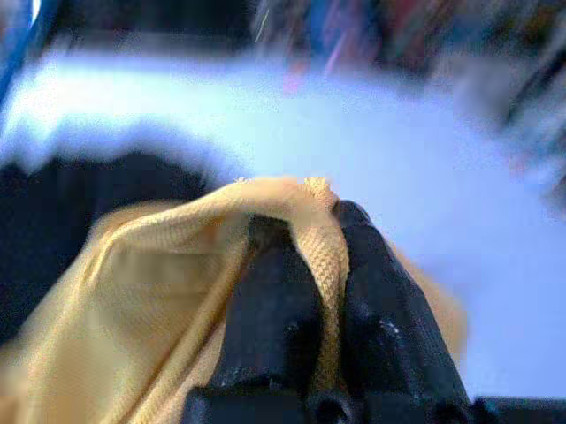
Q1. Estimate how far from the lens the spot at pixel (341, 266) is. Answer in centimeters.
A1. 6.3 centimeters

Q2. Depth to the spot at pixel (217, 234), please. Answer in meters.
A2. 0.083 meters

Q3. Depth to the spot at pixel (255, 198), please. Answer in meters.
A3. 0.069 meters

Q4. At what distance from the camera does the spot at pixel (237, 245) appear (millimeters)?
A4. 84 millimeters

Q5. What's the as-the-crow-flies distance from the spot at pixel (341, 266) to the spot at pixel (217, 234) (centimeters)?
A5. 3.3 centimeters

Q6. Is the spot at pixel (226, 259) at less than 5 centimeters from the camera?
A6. No

